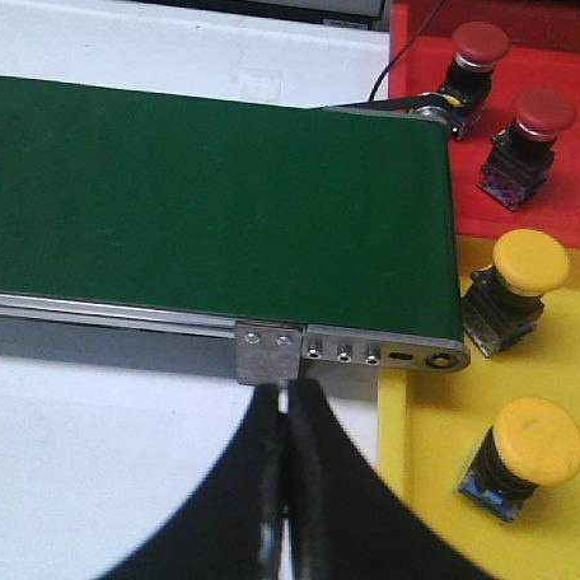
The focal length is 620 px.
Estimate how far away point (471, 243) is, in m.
0.384
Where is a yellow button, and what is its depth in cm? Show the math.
Pixel: (538, 440)
Opposite edges: (520, 477), (556, 405)
Span in pixels = sqrt((556 - 520)^2 + (477 - 405)^2) = 80 px
Actual span ≈ 3.6 cm
Distance from the camera = focal length * actual span / span in pixels = 620 * 3.6 / 80 = 27.9 cm
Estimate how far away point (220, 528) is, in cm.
7.0
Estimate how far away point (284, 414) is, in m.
0.100
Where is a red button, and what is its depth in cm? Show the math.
Pixel: (482, 45)
Opposite edges: (455, 43), (509, 43)
Span in pixels = 509 - 455 = 54 px
Actual span ≈ 3.5 cm
Distance from the camera = focal length * actual span / span in pixels = 620 * 3.5 / 54 = 40.2 cm
